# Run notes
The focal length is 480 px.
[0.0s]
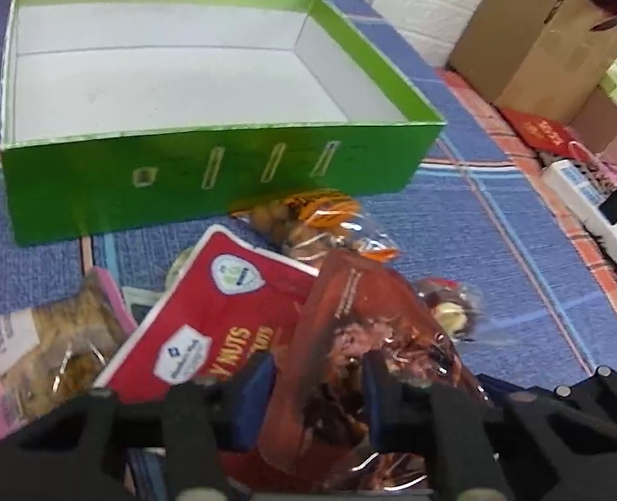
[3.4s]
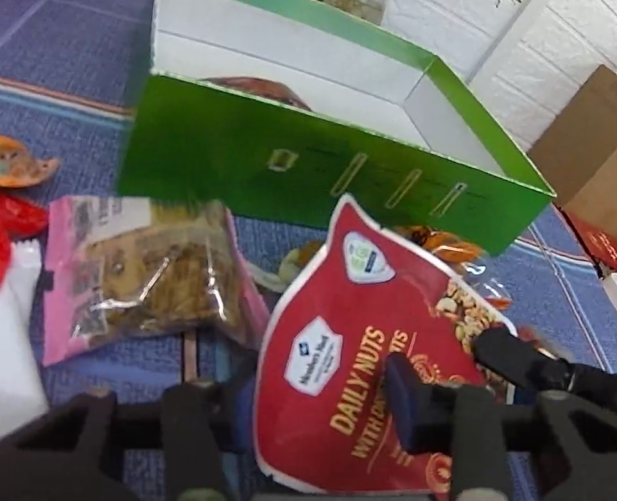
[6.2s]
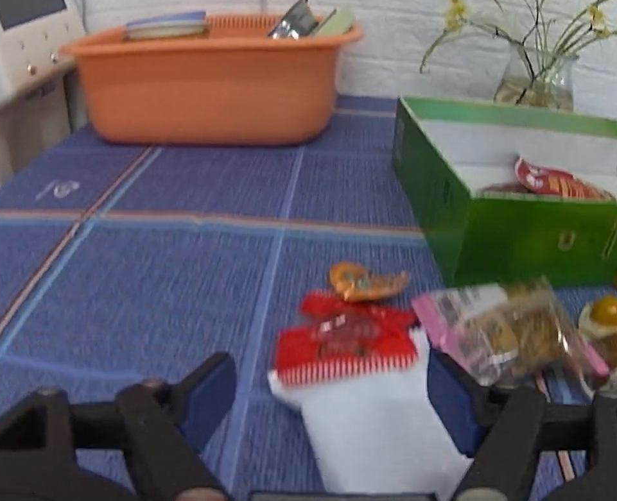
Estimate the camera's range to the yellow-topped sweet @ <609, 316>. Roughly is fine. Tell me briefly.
That's 250 mm.

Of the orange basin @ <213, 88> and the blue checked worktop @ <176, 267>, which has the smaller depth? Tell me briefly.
The blue checked worktop sits closer.

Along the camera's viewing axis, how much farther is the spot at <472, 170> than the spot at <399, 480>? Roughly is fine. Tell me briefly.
The gap is 290 mm.

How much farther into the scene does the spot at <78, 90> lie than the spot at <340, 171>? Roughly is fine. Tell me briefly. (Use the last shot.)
It's 262 mm deeper.

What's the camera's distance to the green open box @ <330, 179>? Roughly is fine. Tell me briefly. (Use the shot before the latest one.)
Roughly 242 mm.

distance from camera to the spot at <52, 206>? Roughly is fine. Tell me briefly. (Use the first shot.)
The camera is 215 mm from the spot at <52, 206>.

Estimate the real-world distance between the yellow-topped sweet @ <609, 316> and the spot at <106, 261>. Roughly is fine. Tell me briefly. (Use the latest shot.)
It's about 333 mm.

